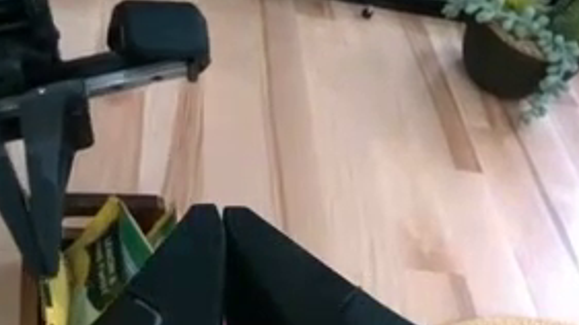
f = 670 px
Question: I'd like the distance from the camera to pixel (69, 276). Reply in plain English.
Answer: Approximately 31.7 centimetres.

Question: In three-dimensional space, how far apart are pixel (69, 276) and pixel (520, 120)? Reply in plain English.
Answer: They're about 42.6 centimetres apart.

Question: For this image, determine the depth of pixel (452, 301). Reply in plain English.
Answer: Approximately 45.2 centimetres.

